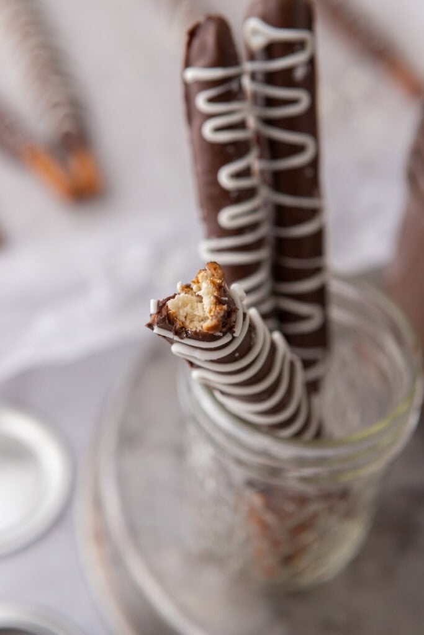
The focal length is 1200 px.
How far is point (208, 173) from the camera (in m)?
0.289
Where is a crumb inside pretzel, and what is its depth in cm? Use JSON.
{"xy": [202, 301], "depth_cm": 23.8}
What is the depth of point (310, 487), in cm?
32.5
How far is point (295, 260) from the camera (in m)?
0.314
